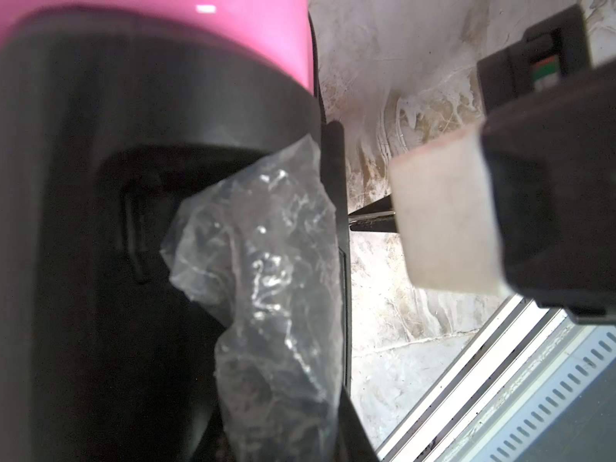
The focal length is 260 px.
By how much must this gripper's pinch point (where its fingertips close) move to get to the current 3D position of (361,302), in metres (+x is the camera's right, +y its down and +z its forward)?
(0.065, 0.020, 0.193)

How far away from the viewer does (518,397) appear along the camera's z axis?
30.8 cm

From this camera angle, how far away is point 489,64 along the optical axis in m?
0.106

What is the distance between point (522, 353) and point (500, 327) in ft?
0.128

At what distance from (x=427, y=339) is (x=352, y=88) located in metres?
0.260

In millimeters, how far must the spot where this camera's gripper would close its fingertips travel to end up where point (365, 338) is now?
218

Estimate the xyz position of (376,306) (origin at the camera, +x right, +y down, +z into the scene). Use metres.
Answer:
(0.073, 0.077, 0.288)

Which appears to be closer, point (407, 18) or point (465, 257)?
point (465, 257)

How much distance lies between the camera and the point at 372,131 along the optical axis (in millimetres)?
268

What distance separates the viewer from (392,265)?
0.284 meters

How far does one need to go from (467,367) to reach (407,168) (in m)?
0.326

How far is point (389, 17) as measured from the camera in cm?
25.8

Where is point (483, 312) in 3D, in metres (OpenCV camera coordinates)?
(0.187, 0.082, 0.295)

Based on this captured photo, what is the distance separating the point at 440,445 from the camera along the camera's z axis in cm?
31.0

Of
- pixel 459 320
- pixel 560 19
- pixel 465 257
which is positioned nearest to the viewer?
pixel 465 257

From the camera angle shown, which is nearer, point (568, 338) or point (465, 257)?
point (465, 257)

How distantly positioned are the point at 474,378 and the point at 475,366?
1.4 cm

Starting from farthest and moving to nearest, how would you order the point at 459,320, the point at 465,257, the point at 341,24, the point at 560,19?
1. the point at 459,320
2. the point at 341,24
3. the point at 560,19
4. the point at 465,257

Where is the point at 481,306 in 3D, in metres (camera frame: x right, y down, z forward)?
(0.185, 0.077, 0.294)

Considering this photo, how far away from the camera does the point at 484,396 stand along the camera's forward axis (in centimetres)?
30.6

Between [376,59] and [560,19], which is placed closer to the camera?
[560,19]

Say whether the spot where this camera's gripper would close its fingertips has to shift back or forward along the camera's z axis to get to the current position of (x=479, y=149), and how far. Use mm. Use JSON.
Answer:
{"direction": "back", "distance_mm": 46}

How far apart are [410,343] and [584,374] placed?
0.635ft

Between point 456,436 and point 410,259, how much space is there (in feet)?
1.181

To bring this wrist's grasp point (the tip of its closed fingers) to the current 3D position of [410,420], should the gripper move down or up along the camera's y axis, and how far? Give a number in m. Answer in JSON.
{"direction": "down", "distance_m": 0.152}

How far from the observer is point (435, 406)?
0.304 metres

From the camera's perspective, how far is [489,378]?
0.304m
